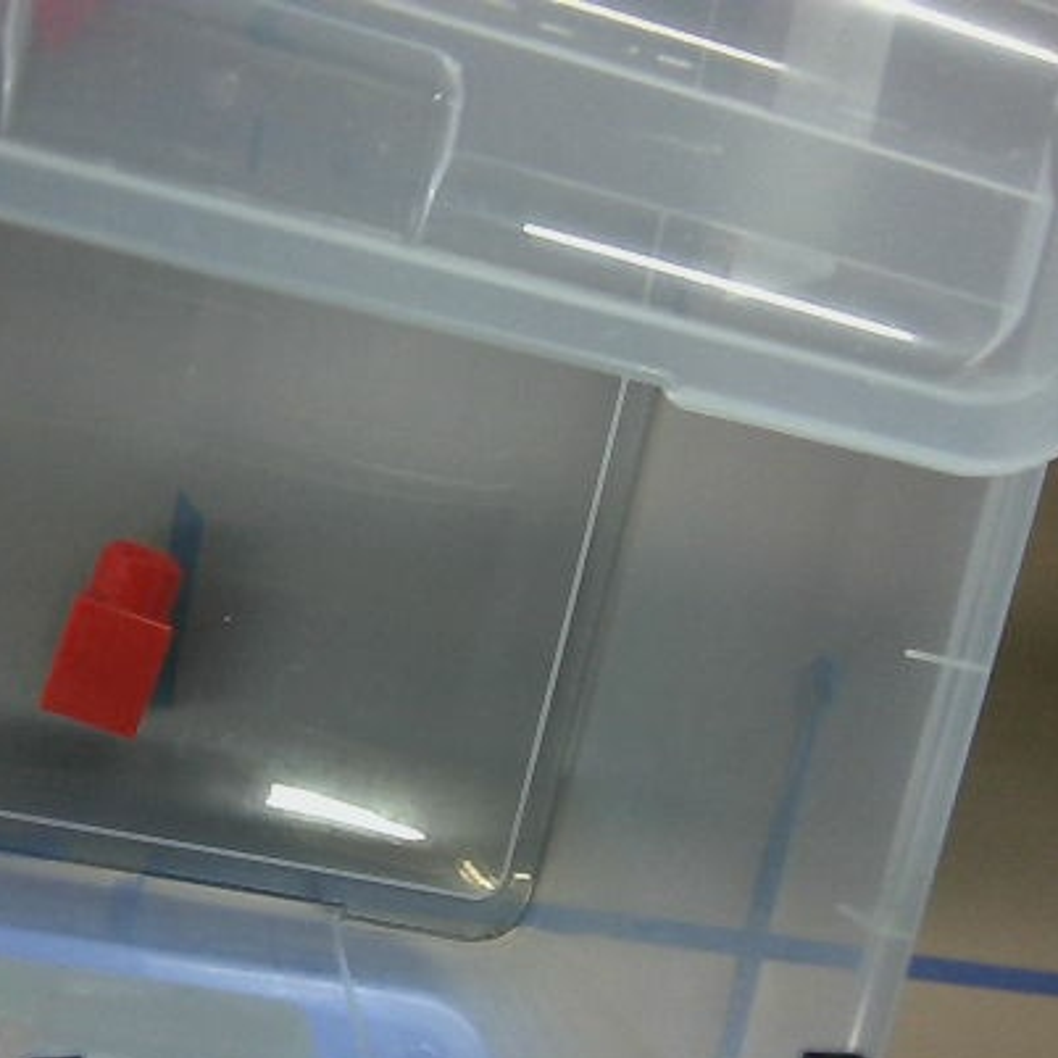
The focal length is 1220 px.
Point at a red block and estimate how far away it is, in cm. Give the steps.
Pixel: (117, 638)
Edge pixels: (87, 721), (148, 547)
Span in pixels = √((148 − 87)² + (721 − 547)²) = 184 px
Physical span ≈ 5.7 cm
Distance = focal length × physical span / span in pixels = 1220 × 5.7 / 184 = 37.8 cm
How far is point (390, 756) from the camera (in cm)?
42.2
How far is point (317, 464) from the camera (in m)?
0.41
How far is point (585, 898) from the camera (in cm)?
44.2
